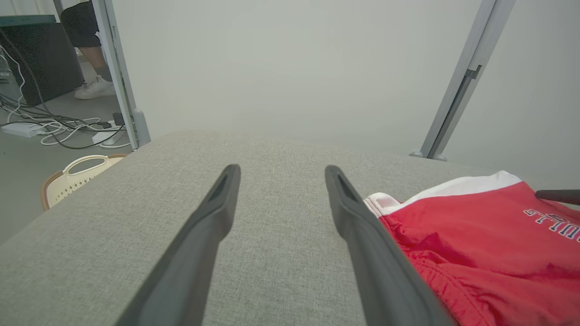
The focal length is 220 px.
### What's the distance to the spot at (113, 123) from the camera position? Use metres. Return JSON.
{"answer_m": 1.213}

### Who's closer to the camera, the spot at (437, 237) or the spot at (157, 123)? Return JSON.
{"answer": "spot at (437, 237)"}

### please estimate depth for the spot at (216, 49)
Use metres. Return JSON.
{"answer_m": 0.653}

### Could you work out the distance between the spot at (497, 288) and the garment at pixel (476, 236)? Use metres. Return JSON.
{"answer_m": 0.065}

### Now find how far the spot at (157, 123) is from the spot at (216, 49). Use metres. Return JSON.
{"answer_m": 0.386}

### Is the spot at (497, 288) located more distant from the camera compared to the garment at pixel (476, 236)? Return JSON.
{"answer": false}

